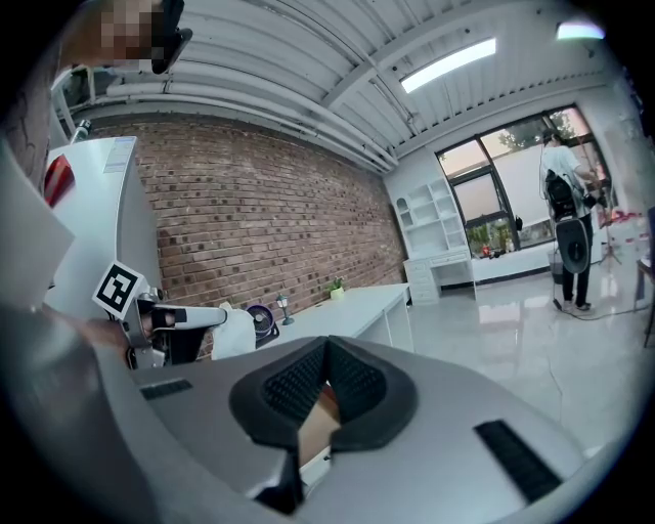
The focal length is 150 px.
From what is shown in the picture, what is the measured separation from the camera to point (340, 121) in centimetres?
132.7

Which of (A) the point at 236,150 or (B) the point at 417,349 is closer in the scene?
(A) the point at 236,150

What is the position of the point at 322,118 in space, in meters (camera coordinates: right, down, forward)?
(-0.035, -1.600, 1.345)

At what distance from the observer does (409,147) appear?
7.348 ft

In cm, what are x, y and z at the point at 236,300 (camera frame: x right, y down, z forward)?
(-54.4, 23.4, 85.1)

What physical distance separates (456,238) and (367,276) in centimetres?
163.3

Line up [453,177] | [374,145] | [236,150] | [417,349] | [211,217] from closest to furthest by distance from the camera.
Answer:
[211,217] < [236,150] < [417,349] < [374,145] < [453,177]

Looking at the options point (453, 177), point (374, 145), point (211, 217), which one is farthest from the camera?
point (453, 177)

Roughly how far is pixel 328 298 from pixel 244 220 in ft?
2.982

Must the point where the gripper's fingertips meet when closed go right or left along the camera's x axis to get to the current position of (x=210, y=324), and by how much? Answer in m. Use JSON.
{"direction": "left", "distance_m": 0.155}

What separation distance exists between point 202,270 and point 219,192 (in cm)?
53.6

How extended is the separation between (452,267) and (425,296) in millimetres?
770

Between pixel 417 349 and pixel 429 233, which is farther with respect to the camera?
pixel 429 233

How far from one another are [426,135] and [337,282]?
3.010 metres

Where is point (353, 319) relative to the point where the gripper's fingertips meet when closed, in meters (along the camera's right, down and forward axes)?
(0.142, 0.230, 0.615)

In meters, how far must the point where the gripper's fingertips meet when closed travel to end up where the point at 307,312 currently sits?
0.989

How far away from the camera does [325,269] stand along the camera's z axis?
1367 mm

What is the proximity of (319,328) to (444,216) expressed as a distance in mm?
2489

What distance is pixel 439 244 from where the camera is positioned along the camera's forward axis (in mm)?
2187

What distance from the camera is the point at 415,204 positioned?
2.330 m

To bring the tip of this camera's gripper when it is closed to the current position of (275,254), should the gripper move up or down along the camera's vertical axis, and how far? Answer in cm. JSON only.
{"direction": "up", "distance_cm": 10.9}

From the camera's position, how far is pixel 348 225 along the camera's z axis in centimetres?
170.8

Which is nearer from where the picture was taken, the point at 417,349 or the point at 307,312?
the point at 307,312

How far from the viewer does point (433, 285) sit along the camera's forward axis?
1987 mm

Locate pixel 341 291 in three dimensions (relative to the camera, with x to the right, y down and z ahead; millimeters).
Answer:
(123, 235, 1222)

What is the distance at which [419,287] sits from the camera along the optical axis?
7.023 feet

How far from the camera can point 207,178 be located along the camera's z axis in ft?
2.709
